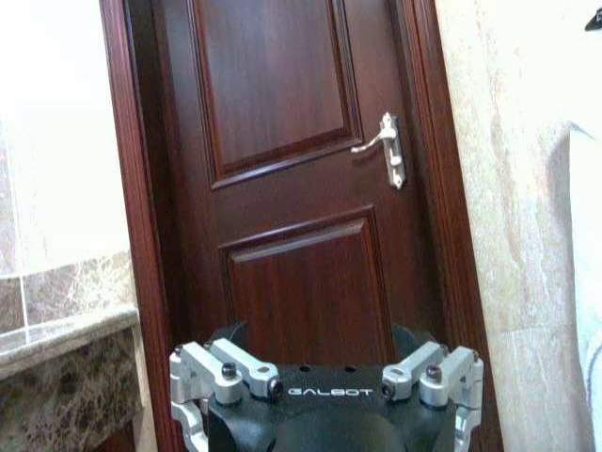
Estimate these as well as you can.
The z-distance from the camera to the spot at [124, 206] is eight hundred thirty millimetres.
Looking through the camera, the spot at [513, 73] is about six hundred fifty-four millimetres away.
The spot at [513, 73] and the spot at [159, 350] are nine hundred sixty-four millimetres apart.
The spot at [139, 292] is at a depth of seven hundred ninety-six millimetres.
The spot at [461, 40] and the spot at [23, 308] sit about one thousand two hundred thirty millimetres from each other.
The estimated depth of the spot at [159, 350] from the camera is seven hundred eighty-nine millimetres.
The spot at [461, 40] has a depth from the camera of six hundred seventy-six millimetres.
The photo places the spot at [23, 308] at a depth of eight hundred forty-six millimetres.
